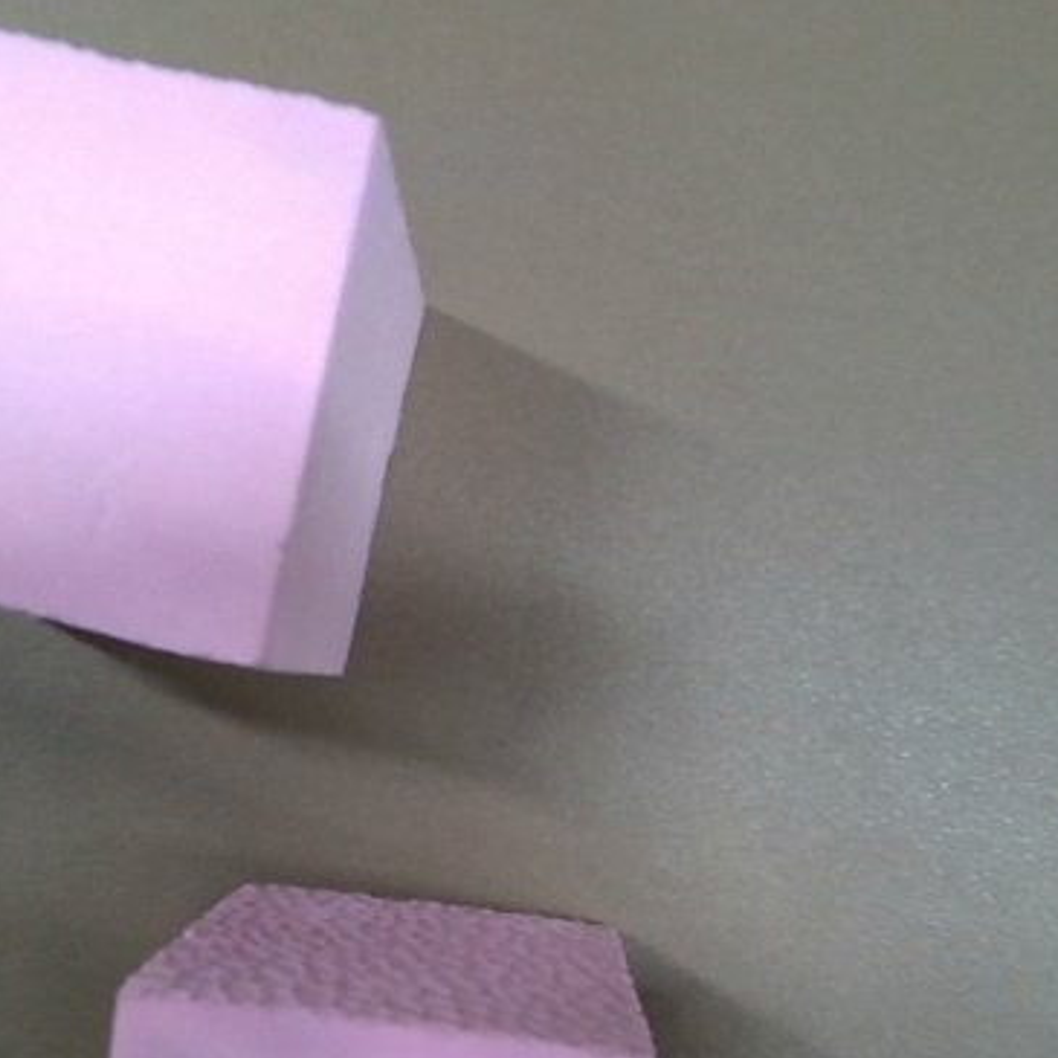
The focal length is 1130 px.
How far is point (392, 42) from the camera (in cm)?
17.9
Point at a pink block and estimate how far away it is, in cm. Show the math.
Pixel: (111, 302)
Endpoints: (41, 613), (161, 70)
Span in pixels = √((161 − 41)² + (613 − 70)²) = 556 px
Real span ≈ 6.1 cm
Distance = focal length × real span / span in pixels = 1130 × 6.1 / 556 = 12.4 cm
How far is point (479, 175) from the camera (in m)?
0.179
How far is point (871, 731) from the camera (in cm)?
17.8
